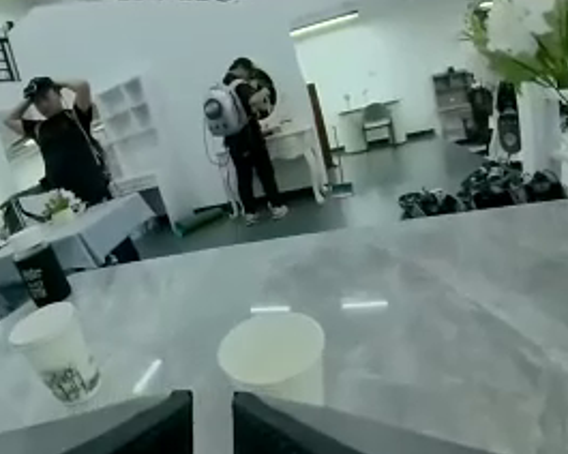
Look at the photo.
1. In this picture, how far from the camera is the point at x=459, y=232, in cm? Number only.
45.9
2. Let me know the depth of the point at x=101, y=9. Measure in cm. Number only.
315.6
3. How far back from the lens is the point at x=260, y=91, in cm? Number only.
308.9
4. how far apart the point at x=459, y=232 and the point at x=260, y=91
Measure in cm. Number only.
299.2
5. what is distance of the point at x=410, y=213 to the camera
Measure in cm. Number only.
230.2
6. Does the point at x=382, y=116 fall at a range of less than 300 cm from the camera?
no
